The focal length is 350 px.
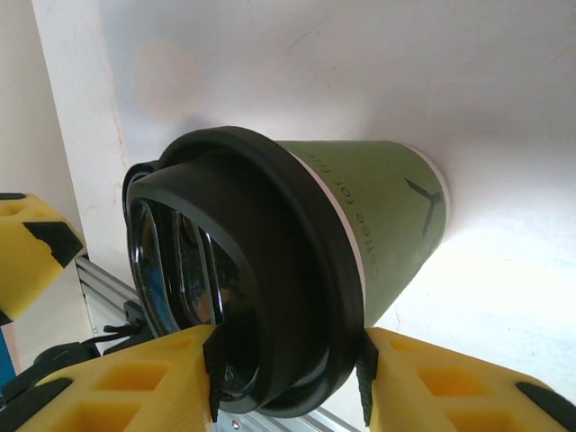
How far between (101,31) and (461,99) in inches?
14.20

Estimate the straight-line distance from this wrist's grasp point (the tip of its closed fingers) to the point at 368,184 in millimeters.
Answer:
52

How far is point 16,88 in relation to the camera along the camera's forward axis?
534 millimetres

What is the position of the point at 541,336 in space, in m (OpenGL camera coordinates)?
(0.109, -0.052, -0.150)

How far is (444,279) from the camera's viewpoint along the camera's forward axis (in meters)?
0.174

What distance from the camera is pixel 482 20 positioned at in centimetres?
13.7

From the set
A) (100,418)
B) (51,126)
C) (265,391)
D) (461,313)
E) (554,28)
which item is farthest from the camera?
(51,126)

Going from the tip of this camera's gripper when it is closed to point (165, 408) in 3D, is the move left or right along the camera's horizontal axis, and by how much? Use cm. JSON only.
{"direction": "left", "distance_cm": 2.1}

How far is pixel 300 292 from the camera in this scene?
3.19 inches

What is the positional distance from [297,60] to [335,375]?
0.172 m

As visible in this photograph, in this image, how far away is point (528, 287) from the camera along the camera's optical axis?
0.489 ft

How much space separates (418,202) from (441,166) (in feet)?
0.138

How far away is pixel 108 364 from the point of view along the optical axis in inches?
2.72

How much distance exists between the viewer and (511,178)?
0.144 m

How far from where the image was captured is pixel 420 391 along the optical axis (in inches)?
2.42

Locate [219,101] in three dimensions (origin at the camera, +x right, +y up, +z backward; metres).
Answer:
(-0.049, 0.083, -0.256)

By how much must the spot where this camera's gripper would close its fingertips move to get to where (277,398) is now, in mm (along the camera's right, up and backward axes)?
(-4, -19, -8)

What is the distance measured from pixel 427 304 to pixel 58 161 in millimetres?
624

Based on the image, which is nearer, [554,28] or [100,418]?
[100,418]

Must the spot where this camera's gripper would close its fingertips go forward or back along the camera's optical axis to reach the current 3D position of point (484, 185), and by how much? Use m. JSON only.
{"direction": "forward", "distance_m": 0.057}

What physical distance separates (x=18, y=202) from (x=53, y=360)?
24.9 cm

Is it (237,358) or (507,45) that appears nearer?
(237,358)

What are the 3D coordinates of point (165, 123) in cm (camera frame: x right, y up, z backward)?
(-10.8, 8.2, -31.4)

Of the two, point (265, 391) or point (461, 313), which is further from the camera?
point (461, 313)

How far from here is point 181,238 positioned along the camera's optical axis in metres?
0.105

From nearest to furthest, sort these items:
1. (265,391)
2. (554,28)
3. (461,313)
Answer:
(265,391) < (554,28) < (461,313)

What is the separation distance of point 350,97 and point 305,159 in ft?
0.331
